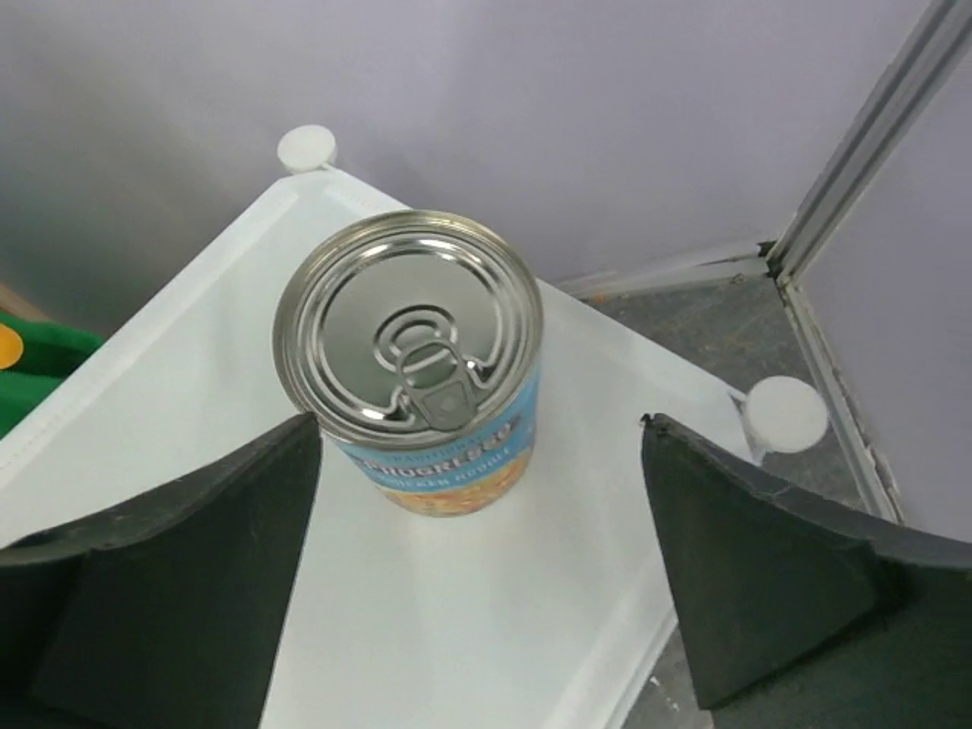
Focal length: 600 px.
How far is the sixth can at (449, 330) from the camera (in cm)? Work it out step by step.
Physical span: about 8.0 cm
Opposite edges: (341, 439), (520, 260)
Span in the image = sqrt((520 - 341)^2 + (439 - 260)^2) = 253 px
Distance = focal length * physical span / span in the image = 600 * 8.0 / 253 = 19.0 cm
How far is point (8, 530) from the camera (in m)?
0.271
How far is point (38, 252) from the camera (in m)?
0.478
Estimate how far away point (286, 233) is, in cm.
33.3
